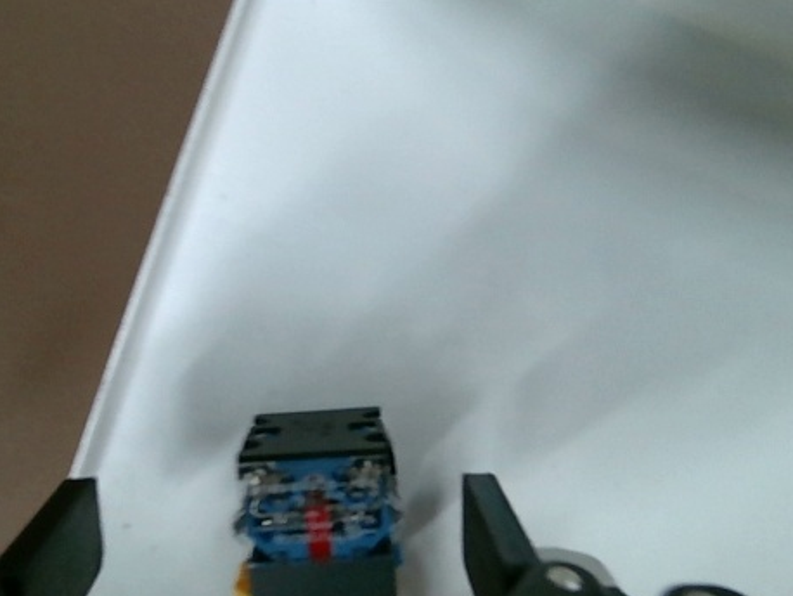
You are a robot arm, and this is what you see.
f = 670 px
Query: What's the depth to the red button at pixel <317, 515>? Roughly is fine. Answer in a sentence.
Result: It's about 7 in away.
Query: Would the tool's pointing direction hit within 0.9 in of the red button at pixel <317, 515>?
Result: Yes
